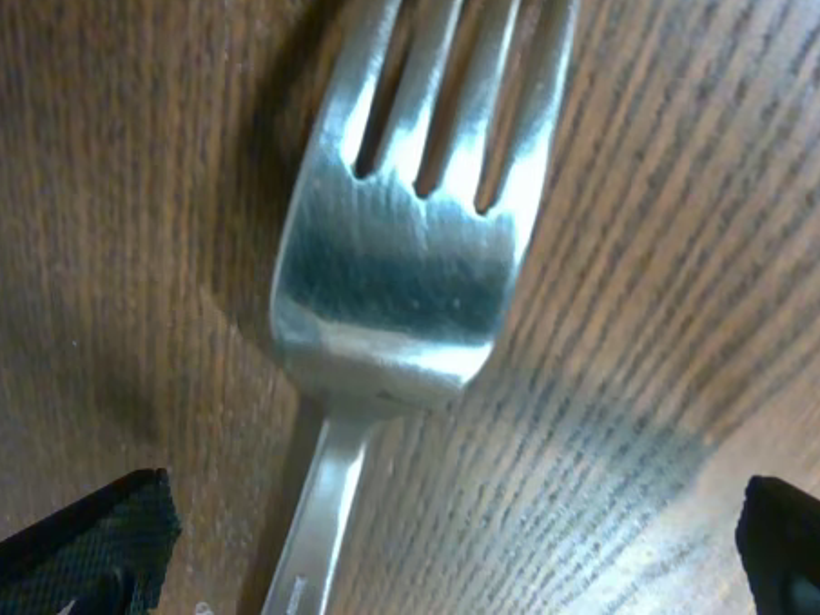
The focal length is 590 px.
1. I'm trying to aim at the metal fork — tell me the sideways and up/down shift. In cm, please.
left 0.7 and up 4.2
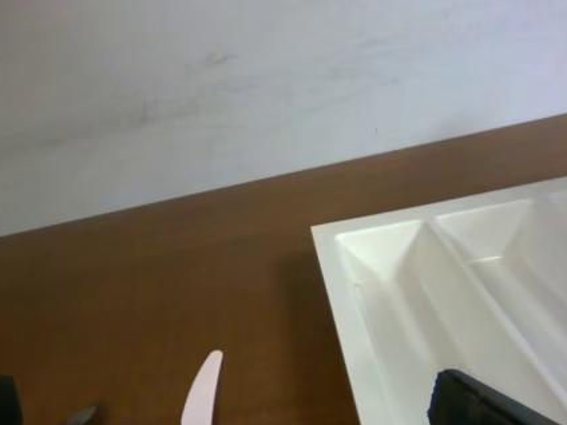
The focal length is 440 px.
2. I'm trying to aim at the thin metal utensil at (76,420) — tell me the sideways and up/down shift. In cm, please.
left 10.9 and down 17.9
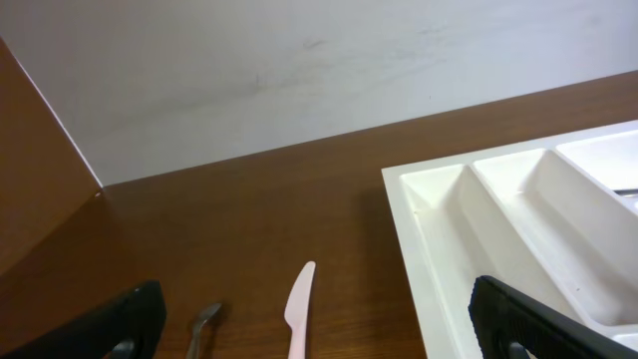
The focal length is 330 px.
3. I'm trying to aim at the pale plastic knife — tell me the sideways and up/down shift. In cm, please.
left 2.2 and down 16.4
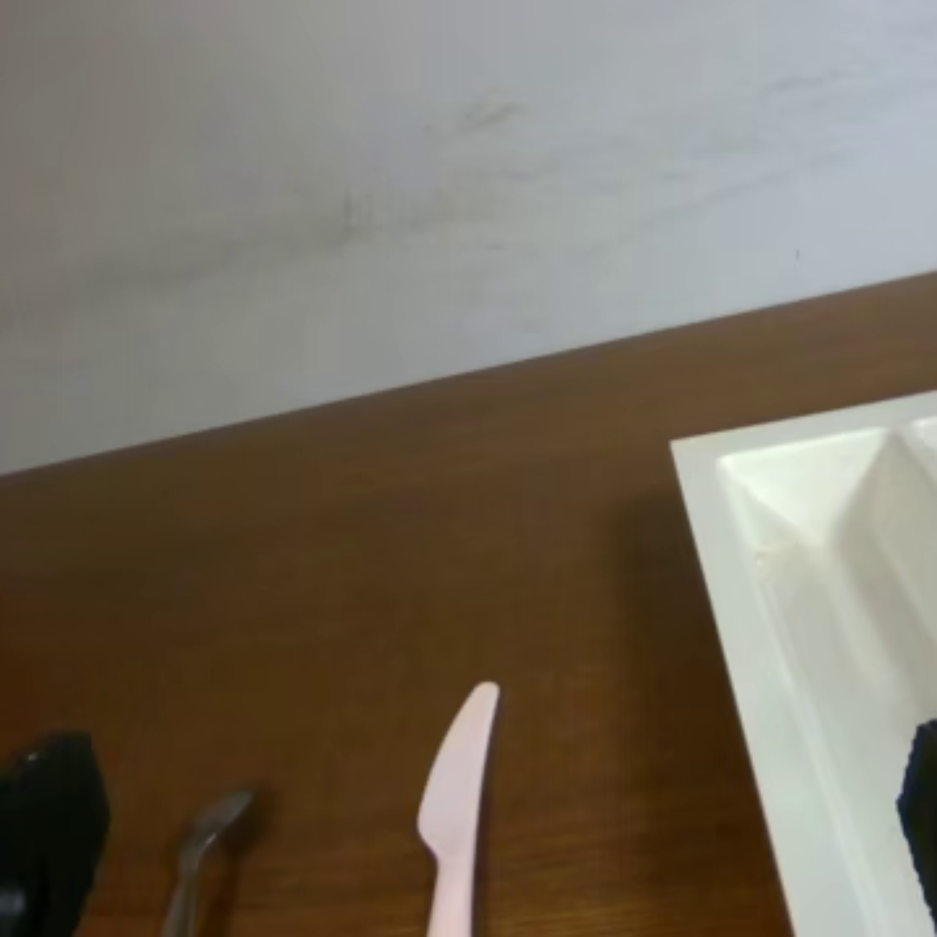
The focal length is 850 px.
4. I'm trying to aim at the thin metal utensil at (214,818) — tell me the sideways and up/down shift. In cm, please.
left 10.9 and down 17.9
